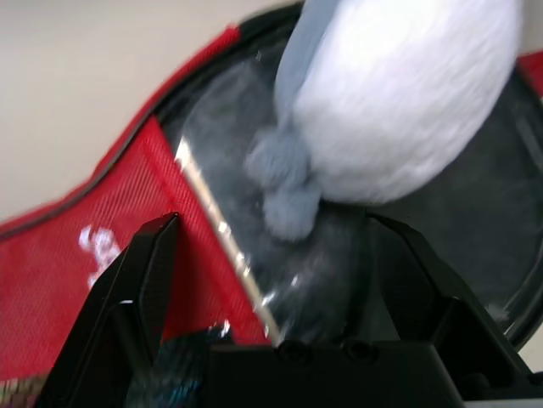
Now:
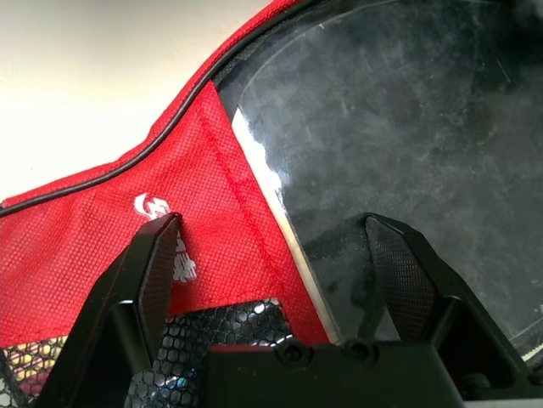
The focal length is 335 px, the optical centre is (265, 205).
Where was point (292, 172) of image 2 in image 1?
[235, 196]
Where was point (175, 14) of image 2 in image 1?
[121, 61]
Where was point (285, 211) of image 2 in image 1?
[231, 233]
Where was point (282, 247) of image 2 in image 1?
[229, 267]
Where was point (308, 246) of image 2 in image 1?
[254, 265]
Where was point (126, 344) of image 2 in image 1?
on the gripper
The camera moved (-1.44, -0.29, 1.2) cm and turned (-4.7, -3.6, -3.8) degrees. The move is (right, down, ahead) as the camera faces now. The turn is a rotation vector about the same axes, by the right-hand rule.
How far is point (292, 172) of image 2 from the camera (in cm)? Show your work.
In image 1: (235, 196)
Lens distortion: small
With the camera's turn undone = (235, 196) rotated by (4.7, 3.6, 3.8) degrees = (258, 167)
Shift in x = 258 − 292 = -34 px
Pixels from centre = 258 − 265 = -7 px
Depth = (focal length × move right − pixels from centre × move ahead) / shift = (335 × (-1.44) − (-7) × 1.2) / (-34) = (-482.4 − (-8.4)) / (-34) = -474 / (-34) = 13.9 cm
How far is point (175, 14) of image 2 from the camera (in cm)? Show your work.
In image 1: (121, 61)
Lens distortion: small
With the camera's turn undone = (121, 61) rotated by (4.7, 3.6, 3.8) degrees = (151, 22)
Shift in x = 151 − 175 = -24 px
Pixels from centre = 151 − 265 = -114 px
Depth = (focal length × move right − pixels from centre × move ahead) / shift = (335 × (-1.44) − (-114) × 1.2) / (-24) = (-482.4 − (-136.8)) / (-24) = -345.6 / (-24) = 14.4 cm
